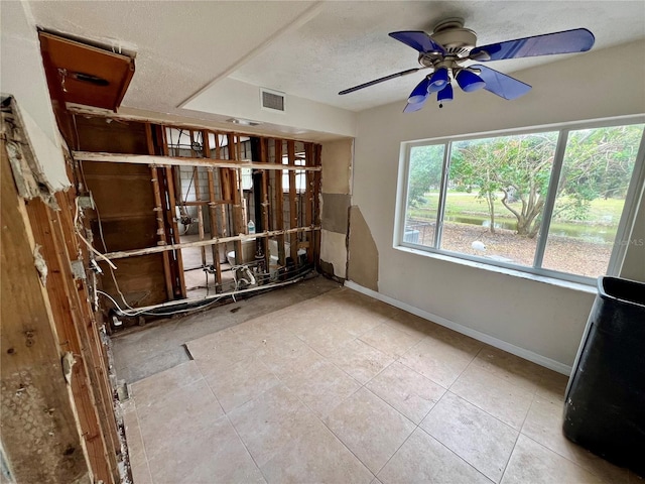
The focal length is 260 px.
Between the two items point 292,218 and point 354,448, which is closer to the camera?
point 354,448

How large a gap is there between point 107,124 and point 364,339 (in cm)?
338

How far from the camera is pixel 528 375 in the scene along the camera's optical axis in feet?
7.34

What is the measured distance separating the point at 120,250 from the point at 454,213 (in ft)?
12.1

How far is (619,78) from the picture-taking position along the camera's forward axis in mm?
1839

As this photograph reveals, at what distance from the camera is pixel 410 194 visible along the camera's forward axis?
3258 millimetres

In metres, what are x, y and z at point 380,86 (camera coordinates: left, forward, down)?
(-0.57, 2.55, -1.54)

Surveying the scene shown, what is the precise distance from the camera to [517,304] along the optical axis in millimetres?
2436

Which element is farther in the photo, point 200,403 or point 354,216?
point 354,216

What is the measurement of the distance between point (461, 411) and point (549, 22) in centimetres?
263

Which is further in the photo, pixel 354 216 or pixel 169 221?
pixel 354 216

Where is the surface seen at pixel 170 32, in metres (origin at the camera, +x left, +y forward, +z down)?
(0.66, 1.13, -0.91)

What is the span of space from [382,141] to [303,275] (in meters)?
2.39

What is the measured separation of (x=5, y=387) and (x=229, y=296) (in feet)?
10.6

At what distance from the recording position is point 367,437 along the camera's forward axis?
169cm

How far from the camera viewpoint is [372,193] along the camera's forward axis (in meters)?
3.55

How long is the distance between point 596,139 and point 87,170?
14.7 ft

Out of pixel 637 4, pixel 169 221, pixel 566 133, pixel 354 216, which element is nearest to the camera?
pixel 637 4

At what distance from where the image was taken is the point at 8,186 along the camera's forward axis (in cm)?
45

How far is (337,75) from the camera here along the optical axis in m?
2.32

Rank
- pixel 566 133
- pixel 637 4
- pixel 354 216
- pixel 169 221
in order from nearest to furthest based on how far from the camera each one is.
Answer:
pixel 637 4 < pixel 566 133 < pixel 169 221 < pixel 354 216

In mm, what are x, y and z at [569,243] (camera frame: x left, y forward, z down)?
(-2150, 2246, 13)

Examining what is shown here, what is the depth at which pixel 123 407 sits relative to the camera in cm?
188
